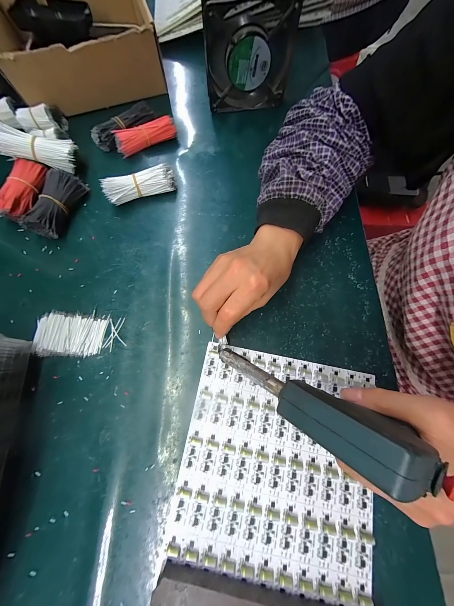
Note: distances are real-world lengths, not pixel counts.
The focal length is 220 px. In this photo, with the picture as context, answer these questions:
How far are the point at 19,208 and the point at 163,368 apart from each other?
0.294 m

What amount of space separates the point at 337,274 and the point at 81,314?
0.331 metres

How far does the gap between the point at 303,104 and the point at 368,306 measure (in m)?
0.267

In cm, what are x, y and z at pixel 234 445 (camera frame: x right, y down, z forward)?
(0.8, 15.2, 23.7)

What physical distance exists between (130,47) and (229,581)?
640 millimetres

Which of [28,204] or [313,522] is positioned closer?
[313,522]

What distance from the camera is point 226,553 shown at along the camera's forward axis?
21.0cm

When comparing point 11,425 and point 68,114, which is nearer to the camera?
point 11,425

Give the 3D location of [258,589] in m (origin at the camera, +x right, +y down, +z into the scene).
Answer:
(0.028, 0.256, 0.198)

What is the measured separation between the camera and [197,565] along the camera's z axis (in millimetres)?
206

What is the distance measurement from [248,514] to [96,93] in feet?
1.993

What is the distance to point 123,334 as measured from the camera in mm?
273

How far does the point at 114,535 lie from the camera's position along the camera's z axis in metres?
0.215

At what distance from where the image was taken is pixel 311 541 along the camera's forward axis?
8.47 inches

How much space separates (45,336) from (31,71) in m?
0.368

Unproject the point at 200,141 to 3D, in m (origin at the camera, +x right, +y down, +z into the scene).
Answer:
(-0.042, -0.259, 0.356)

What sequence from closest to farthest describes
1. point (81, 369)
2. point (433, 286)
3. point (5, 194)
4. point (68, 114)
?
1. point (433, 286)
2. point (81, 369)
3. point (5, 194)
4. point (68, 114)

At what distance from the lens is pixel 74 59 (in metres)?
0.309

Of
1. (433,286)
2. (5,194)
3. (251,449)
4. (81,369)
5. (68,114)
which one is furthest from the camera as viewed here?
(68,114)

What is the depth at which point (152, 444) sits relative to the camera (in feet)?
0.782

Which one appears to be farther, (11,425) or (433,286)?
(11,425)

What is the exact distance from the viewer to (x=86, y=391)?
0.253 meters

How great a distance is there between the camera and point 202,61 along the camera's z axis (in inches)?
16.93
